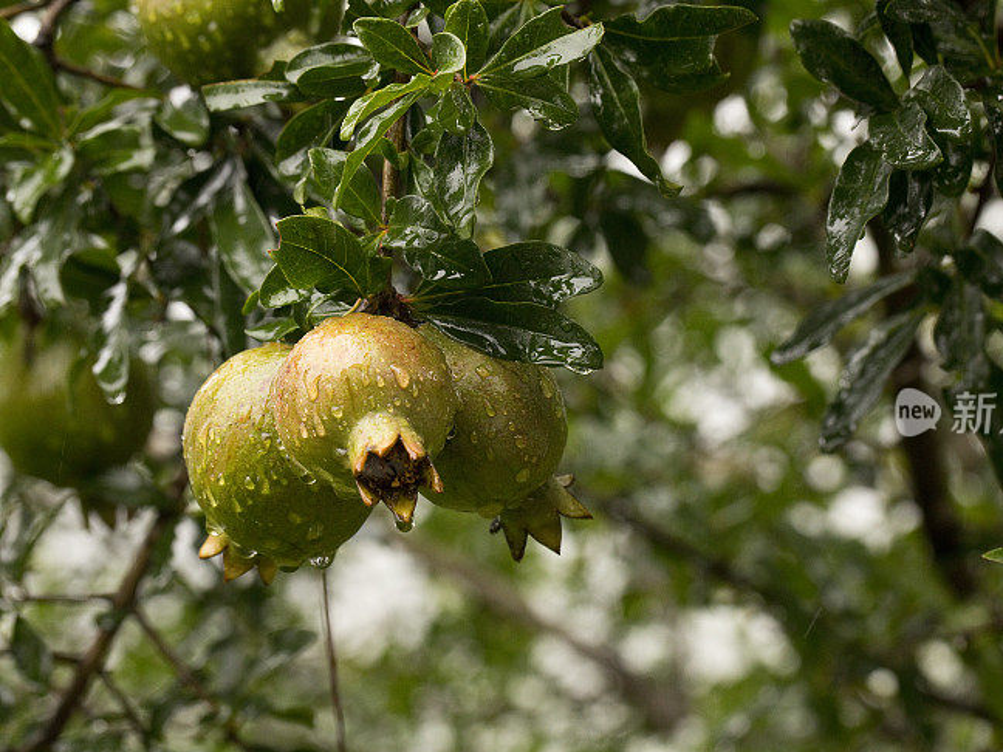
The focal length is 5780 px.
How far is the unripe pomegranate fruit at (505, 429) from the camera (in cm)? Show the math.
Endpoints: (421, 327), (558, 553)
Real span ≈ 7.6 cm
Span in pixels = √((558 - 421)² + (553 - 327)²) = 264 px
Depth = focal length × real span / span in pixels = 5780 × 7.6 / 264 = 166.4 cm
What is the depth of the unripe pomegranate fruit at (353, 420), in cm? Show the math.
Endpoints: (272, 389), (442, 485)
Real span ≈ 5.5 cm
Span in pixels = √((442 - 272)² + (485 - 389)²) = 195 px
Depth = focal length × real span / span in pixels = 5780 × 5.5 / 195 = 163.0 cm
